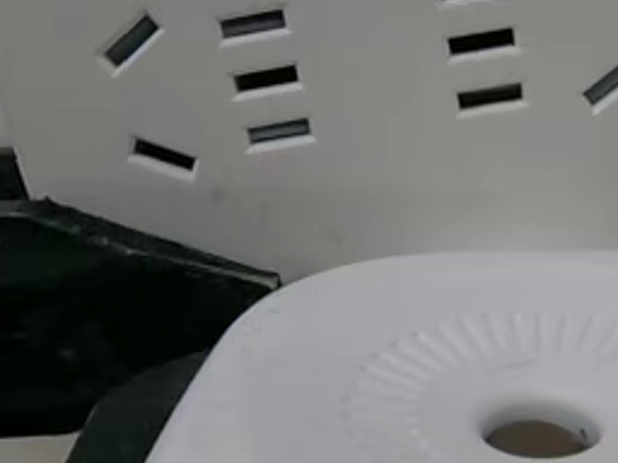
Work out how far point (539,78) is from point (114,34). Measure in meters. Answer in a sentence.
The distance separating point (539,78) and point (114,34) is roughly 0.042 m.
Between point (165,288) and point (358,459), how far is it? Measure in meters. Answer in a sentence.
The actual distance between point (358,459) and point (165,288) is close to 0.037 m.
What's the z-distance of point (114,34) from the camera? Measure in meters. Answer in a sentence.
The distance between the lens and point (114,34) is 0.095 m.
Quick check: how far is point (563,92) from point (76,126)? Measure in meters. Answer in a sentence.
Between point (563,92) and point (76,126), the distance is 0.049 m.
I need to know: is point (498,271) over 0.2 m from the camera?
No.
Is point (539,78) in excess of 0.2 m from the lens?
No.
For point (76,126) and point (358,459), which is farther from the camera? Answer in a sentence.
Seen from the camera, of point (76,126) and point (358,459) the further one is point (76,126).
